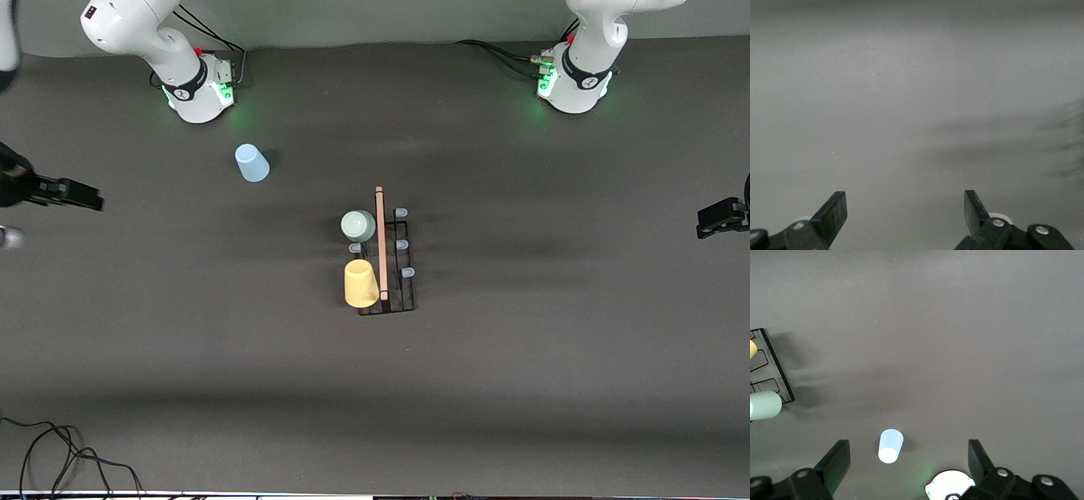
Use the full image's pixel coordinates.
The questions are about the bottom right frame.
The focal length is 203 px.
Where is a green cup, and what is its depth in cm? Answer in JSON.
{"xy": [765, 405], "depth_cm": 50.0}
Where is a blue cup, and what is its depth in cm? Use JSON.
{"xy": [891, 445], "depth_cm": 59.2}
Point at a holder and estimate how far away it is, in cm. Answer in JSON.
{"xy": [771, 369], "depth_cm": 59.3}
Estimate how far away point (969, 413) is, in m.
0.638
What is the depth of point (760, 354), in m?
0.577
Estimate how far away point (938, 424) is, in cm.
65.3
